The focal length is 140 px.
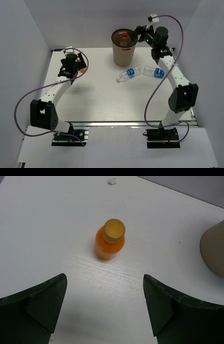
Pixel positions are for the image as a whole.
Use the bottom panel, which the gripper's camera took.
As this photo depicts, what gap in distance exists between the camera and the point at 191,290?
36.5 cm

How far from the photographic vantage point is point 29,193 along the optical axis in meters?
0.36

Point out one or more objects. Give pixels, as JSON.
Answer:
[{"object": "small scrap", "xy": [111, 180]}]

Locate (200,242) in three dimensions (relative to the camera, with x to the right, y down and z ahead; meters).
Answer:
(0.267, -0.057, 0.398)

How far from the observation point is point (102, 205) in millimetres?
380

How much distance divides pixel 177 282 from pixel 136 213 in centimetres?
22.2

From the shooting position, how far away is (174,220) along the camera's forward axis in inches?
15.89

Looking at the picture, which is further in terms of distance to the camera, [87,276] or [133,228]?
[133,228]

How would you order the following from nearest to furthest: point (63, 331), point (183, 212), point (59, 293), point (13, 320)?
point (13, 320)
point (59, 293)
point (63, 331)
point (183, 212)

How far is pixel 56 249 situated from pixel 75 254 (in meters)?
0.05

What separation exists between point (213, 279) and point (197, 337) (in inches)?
16.15

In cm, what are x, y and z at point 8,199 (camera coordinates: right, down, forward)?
(-25.6, -15.7, 34.4)

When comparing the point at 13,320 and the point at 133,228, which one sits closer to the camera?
the point at 13,320

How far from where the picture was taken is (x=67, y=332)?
0.30 metres

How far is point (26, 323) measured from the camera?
7.9 centimetres

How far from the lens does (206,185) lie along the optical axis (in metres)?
0.39

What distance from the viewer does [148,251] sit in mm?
370

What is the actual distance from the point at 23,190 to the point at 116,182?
0.25 metres
